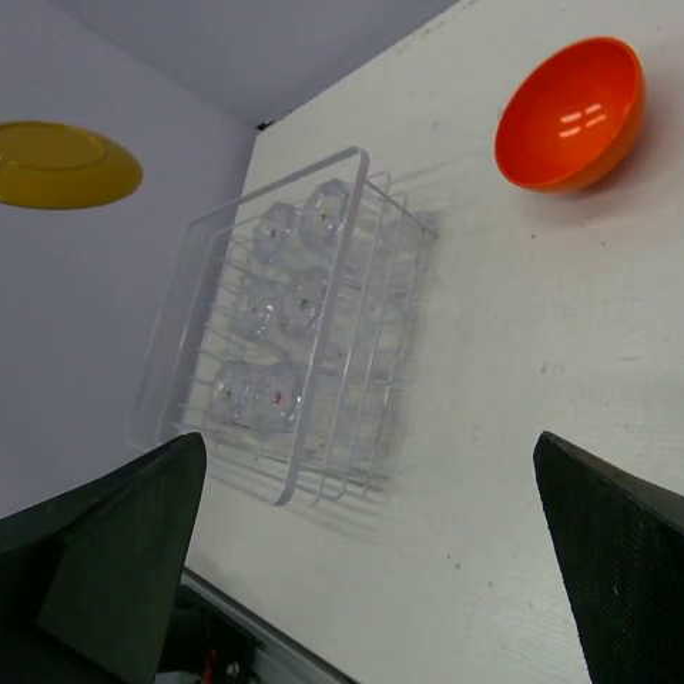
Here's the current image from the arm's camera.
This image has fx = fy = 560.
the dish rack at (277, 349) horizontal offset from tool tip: left: 8.5 centimetres
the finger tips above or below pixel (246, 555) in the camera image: above
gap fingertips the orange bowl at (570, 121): 36.2 centimetres
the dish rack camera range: 50.7 centimetres
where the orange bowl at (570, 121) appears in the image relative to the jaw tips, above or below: above
